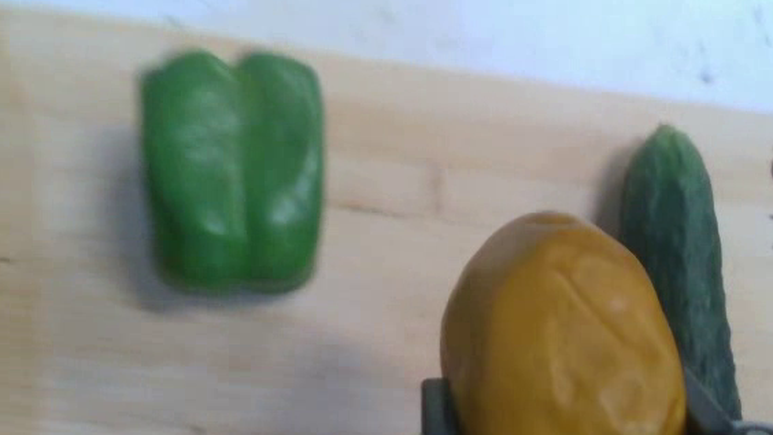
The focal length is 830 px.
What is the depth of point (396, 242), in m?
0.343
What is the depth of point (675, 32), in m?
0.389
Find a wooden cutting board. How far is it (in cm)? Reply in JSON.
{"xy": [89, 404], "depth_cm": 31.0}
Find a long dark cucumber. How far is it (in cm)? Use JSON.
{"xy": [679, 264], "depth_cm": 31.7}
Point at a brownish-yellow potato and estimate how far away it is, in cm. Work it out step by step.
Location: (565, 375)
Endpoints: (449, 382), (683, 376)
Apparent size = √((683 − 449)² + (382 − 376)²) = 234 px
Real size ≈ 4.5 cm
Distance = focal length × real size / apparent size = 830 × 4.5 / 234 = 16.0 cm
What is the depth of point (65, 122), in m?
0.334
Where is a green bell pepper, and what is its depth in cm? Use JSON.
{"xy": [237, 170], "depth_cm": 28.3}
